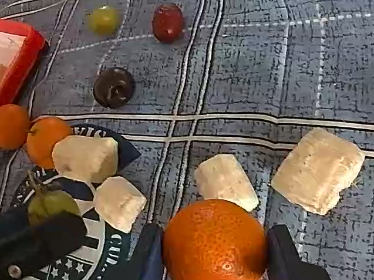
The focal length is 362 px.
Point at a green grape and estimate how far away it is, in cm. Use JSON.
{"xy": [102, 20], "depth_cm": 26.3}
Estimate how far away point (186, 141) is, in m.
0.210
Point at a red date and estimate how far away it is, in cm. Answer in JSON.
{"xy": [168, 22], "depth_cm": 23.9}
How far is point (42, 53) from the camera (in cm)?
30.3
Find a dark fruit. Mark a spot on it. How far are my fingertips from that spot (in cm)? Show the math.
Where the fingertips would meet: pixel (215, 241), depth ≈ 12.9 cm
Dark fruit: pixel (114, 86), depth ≈ 22.5 cm
Forward = object depth - fingertip depth = 22.5 - 12.9 = 9.6 cm
Right of the fingertips ≈ -6.4 cm
Down from the fingertips ≈ -7.1 cm
Straight-line distance = √(forward² + right² + down²) = √(9.6² + (-6.4)² + (-7.1)²) = 13.5 cm
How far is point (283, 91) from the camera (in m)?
0.202
